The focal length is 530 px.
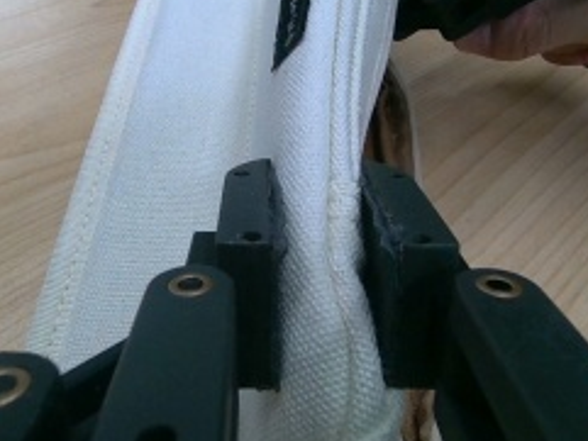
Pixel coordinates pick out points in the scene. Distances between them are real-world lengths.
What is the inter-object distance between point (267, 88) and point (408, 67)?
140 millimetres

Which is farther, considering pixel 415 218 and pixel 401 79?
pixel 401 79

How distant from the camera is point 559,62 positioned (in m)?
0.23

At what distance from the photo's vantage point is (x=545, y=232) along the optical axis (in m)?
0.22

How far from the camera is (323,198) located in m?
0.10

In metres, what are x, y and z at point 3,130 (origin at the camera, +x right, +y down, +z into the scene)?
(-0.110, -0.034, 0.196)

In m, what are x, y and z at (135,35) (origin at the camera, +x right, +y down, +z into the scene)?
(-0.066, -0.078, 0.219)

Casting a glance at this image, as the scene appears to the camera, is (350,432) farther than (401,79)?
No

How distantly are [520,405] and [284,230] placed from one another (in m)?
0.06

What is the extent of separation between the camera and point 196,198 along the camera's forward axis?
18.0cm

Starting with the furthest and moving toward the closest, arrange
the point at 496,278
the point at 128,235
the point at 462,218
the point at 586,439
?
the point at 462,218 > the point at 128,235 > the point at 496,278 > the point at 586,439

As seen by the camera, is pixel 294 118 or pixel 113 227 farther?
pixel 113 227

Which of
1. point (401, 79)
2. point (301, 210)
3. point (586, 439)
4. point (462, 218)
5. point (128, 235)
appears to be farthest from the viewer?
point (401, 79)

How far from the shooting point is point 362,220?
102 mm

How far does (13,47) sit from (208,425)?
219mm

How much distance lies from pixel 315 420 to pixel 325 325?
16 millimetres

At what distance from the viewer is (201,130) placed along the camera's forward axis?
19.3 cm

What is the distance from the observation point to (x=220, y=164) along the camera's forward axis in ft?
0.61

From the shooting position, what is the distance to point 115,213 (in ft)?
0.59

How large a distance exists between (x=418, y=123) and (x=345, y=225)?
152mm

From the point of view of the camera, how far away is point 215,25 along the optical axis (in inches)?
8.67

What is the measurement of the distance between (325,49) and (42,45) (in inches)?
6.10

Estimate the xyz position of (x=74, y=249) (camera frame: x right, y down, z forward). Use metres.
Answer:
(-0.072, 0.010, 0.172)
